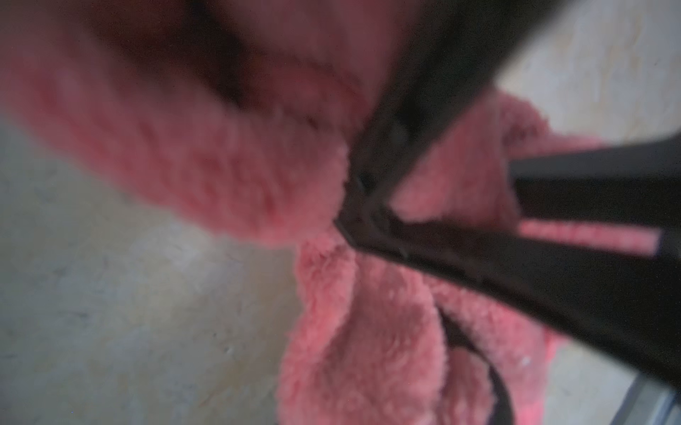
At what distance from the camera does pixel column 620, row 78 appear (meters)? approx. 0.154 m
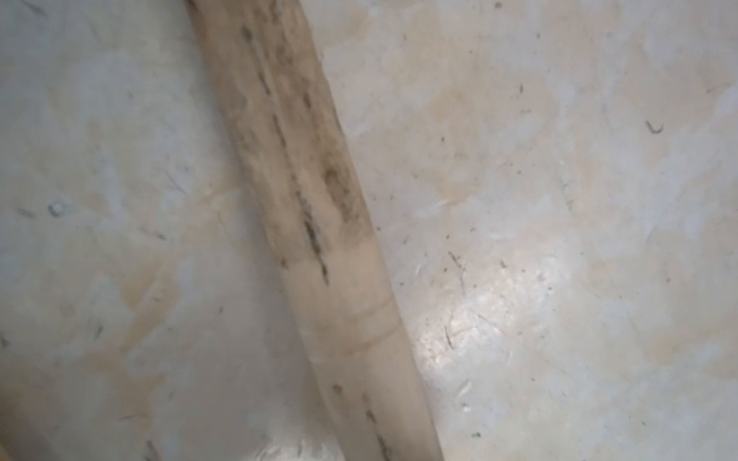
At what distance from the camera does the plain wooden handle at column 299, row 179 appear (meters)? approx. 0.079 m
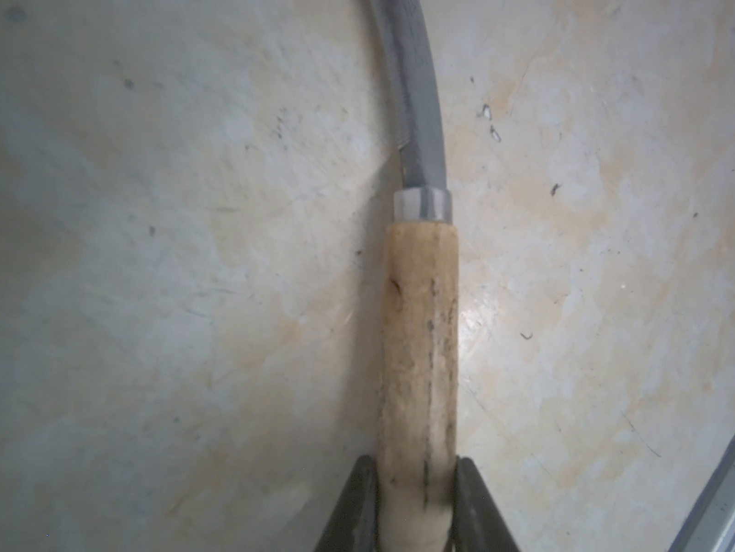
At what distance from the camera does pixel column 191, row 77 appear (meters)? approx. 0.079 m
